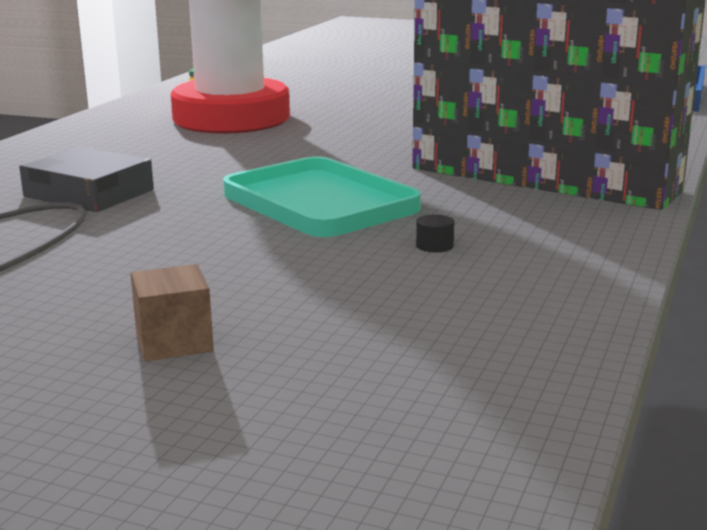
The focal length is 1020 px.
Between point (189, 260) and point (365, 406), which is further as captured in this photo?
point (189, 260)

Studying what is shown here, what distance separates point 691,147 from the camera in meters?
0.972

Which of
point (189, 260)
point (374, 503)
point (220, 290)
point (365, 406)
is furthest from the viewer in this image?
point (189, 260)

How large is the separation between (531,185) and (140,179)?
0.325m

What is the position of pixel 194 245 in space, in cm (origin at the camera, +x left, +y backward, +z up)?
(11.5, -74.2, 1.4)

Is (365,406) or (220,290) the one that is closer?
(365,406)

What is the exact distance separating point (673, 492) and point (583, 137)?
4.116 feet

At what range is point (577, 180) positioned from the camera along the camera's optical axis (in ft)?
2.735

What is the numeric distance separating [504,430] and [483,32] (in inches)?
17.02

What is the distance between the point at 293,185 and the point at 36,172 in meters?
0.210

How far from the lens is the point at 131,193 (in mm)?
841

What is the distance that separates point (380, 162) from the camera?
934 millimetres

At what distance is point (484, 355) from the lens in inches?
22.65

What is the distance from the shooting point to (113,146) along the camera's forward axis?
0.996m

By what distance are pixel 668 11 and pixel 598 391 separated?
13.70 inches

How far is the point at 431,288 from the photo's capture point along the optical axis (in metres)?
0.665

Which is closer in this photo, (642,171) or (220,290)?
(220,290)

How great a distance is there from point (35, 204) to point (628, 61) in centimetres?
48.2

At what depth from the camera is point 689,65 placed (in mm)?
786

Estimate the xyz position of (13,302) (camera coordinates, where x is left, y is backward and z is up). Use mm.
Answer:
(216, -649, -24)

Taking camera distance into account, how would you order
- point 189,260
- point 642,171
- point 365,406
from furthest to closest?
point 642,171 > point 189,260 > point 365,406

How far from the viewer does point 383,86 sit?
1.242m

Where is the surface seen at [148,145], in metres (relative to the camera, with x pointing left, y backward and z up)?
(0.199, -0.998, 0.117)
